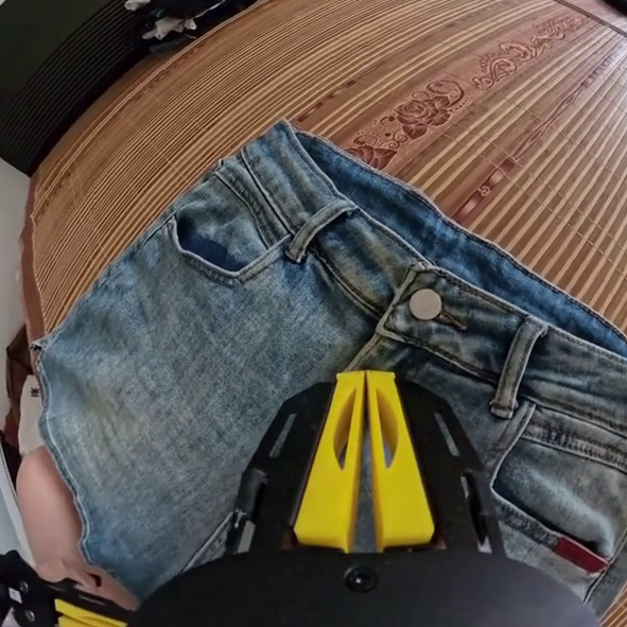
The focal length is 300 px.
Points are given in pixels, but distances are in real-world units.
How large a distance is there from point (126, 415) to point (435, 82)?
0.681 m

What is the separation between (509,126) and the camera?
0.316 metres

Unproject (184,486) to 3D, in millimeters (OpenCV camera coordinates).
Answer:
(-168, 207, 318)

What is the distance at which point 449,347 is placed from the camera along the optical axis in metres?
0.251

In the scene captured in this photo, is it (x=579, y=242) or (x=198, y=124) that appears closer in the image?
(x=579, y=242)

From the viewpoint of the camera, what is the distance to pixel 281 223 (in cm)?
35.5

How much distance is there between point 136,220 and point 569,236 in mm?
652

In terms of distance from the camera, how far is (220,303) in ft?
1.147

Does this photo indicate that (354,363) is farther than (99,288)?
No

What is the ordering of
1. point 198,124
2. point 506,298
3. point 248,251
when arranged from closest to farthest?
point 506,298 < point 248,251 < point 198,124

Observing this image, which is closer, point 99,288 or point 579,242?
point 579,242

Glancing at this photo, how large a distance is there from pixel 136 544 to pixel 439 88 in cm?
82.3

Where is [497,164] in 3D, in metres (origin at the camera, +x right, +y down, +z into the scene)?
(0.222, -0.194, 0.306)

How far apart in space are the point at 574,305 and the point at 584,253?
0.074 m

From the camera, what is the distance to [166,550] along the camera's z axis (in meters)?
0.305

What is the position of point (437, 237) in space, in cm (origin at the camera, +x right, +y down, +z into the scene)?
(12.8, -8.3, 29.2)

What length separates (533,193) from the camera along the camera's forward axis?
28.2cm

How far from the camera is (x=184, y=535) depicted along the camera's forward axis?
303 millimetres

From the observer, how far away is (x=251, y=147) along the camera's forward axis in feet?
1.343

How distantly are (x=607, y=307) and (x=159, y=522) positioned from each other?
61.6 centimetres

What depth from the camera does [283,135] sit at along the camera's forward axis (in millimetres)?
394

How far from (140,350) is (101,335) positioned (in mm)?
97

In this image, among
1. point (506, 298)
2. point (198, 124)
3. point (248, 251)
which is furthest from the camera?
point (198, 124)
